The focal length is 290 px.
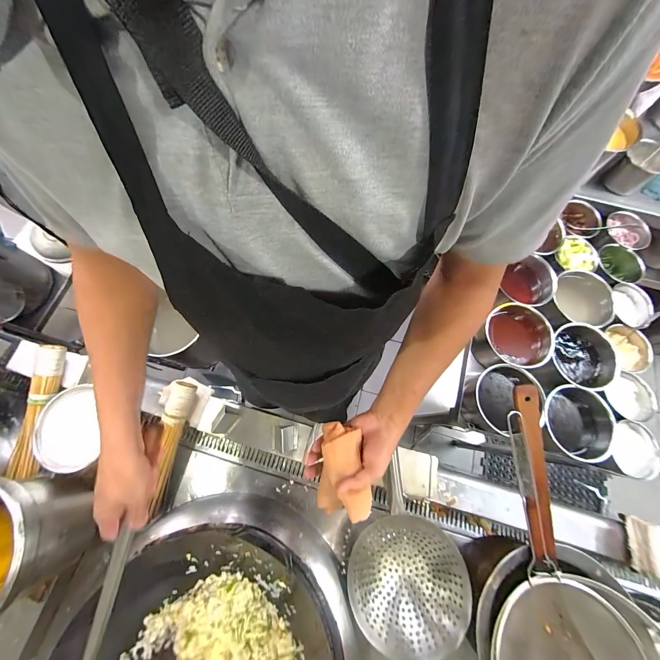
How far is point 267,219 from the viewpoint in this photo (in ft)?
0.629

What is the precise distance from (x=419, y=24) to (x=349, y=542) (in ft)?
2.628

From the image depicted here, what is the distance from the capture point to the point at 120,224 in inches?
8.70

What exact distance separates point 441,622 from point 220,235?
2.529ft

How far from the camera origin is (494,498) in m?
0.643

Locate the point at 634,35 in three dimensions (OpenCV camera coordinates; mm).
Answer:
(139, -134, 130)

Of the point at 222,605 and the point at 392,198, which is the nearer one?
the point at 392,198

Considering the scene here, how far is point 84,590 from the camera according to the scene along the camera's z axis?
0.594m

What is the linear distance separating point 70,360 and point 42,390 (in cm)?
8.0

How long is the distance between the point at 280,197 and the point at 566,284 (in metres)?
0.936

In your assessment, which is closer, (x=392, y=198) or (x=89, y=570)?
(x=392, y=198)

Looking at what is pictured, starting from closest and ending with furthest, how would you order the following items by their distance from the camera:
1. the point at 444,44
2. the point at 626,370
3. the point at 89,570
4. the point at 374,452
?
the point at 444,44
the point at 374,452
the point at 89,570
the point at 626,370

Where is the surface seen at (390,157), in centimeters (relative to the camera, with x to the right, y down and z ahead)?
(3.4, -9.7, 16.1)

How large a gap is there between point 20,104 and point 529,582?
2.731 ft

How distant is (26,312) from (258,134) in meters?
1.585

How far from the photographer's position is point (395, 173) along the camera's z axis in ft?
0.553

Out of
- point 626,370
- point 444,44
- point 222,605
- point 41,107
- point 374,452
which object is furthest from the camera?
point 626,370

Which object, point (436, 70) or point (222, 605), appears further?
point (222, 605)

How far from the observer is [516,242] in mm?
268

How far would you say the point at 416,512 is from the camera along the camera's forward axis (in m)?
0.683

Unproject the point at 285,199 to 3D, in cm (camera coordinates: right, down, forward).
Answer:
(-2.8, -8.3, 18.2)

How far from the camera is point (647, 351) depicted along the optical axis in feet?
2.251

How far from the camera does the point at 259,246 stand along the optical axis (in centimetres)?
20.6
